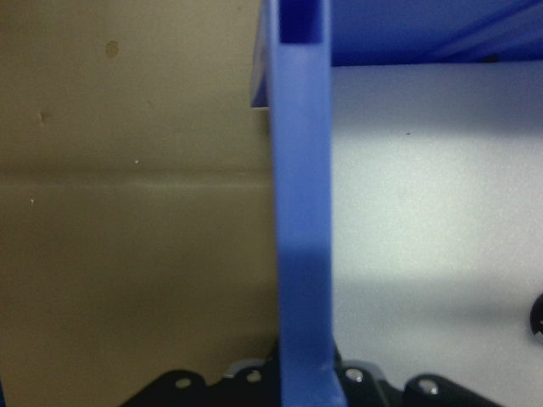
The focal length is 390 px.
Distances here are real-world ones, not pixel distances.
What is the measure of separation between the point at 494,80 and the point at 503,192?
0.192 ft

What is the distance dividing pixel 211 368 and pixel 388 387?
0.136 m

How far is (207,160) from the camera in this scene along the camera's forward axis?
209mm

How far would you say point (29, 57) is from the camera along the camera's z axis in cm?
20.5

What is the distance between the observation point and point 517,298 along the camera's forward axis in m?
0.212

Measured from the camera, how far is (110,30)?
0.665ft

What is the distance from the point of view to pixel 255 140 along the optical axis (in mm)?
208

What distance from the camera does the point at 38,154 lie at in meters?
0.211

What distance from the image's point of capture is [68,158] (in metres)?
0.211

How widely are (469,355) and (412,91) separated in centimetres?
14.7

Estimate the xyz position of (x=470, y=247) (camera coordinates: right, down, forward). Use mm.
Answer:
(104, 24, 209)

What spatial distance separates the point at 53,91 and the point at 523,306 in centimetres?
27.7

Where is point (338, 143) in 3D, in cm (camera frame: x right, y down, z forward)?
(3.3, -3.1, 20.4)

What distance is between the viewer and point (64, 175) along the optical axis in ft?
0.697

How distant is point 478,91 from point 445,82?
1.8 cm

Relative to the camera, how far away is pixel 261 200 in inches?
8.31

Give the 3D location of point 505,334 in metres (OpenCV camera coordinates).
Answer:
(0.126, 0.072, 0.215)

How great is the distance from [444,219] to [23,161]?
228 millimetres
